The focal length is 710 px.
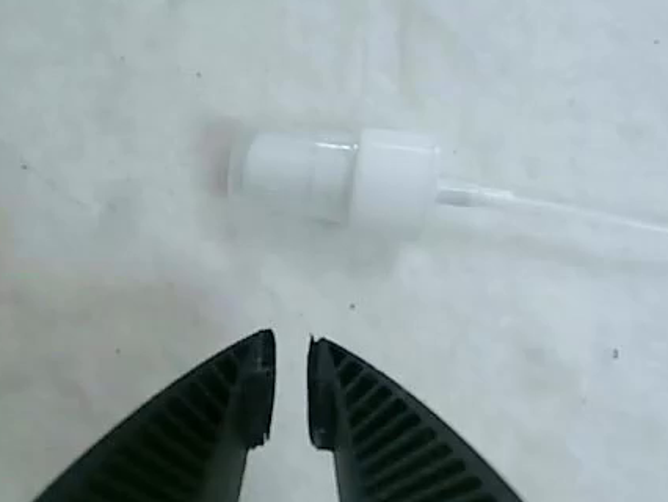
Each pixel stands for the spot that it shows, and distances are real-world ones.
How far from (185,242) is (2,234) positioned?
0.137ft

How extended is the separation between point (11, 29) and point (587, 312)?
0.152 meters

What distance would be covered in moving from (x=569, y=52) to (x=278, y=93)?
72 millimetres

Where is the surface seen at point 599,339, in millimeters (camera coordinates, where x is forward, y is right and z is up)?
(169, 63, -21)

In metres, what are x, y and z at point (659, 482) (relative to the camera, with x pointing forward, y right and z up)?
(0.166, 0.077, -0.055)

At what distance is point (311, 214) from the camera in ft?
0.546

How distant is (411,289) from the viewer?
0.167m

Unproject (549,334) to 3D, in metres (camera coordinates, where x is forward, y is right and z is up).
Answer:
(0.168, 0.051, -0.020)

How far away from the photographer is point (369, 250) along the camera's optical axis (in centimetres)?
16.8

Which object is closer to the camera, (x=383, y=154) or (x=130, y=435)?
(x=130, y=435)

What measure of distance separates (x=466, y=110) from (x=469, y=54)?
14 millimetres

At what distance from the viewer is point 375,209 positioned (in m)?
0.161

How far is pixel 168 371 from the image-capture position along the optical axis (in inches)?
6.42

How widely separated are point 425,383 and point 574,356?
36mm

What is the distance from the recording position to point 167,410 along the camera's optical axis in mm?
111

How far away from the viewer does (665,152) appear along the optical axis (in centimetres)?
17.5

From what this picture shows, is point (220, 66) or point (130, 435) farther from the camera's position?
point (220, 66)

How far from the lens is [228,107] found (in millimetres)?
170

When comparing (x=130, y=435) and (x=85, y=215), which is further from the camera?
(x=85, y=215)

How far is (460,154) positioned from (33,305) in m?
0.106

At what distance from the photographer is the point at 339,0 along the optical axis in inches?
6.87
